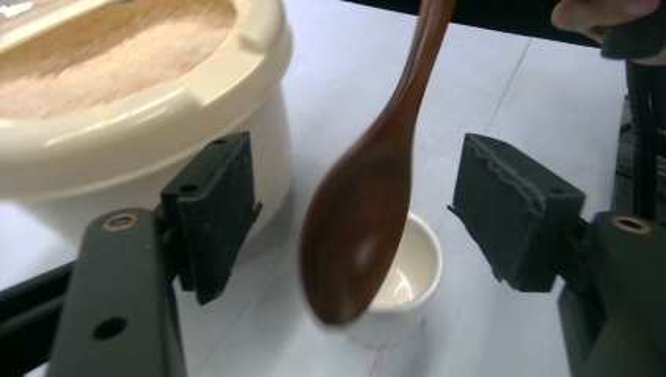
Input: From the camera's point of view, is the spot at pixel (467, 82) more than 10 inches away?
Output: yes
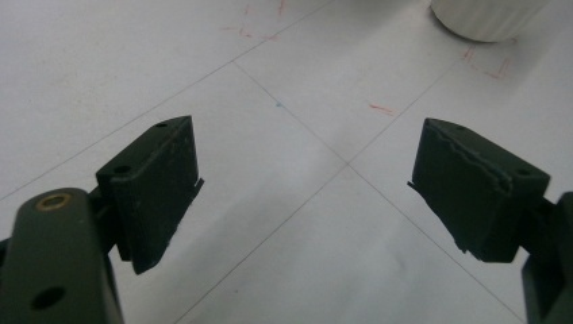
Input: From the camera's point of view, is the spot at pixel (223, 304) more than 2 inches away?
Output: yes
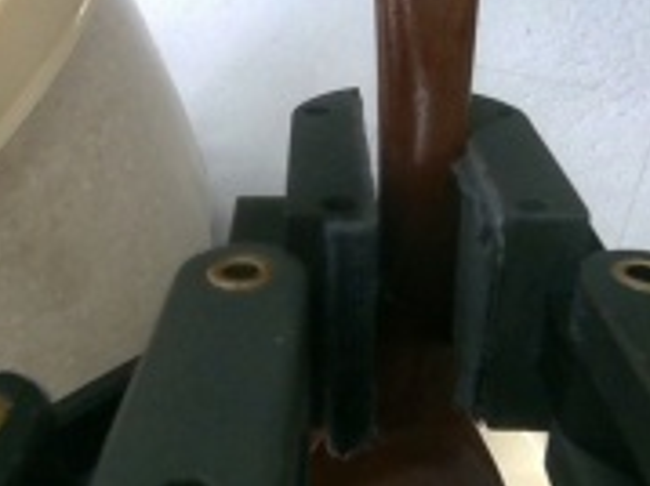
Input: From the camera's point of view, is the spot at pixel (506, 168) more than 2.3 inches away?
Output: yes
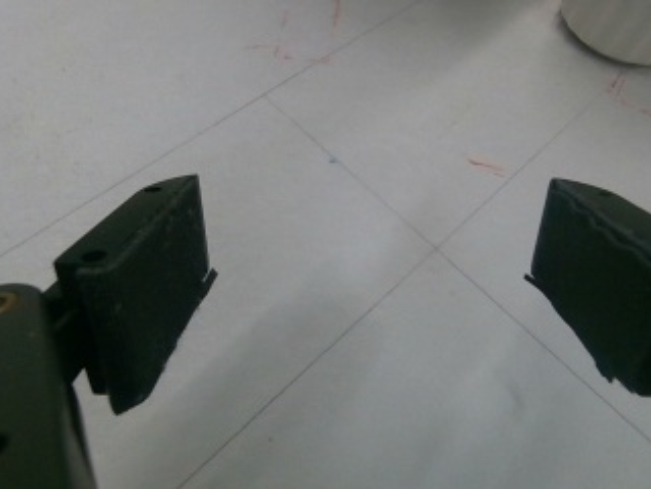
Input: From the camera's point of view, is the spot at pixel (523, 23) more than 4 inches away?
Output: yes
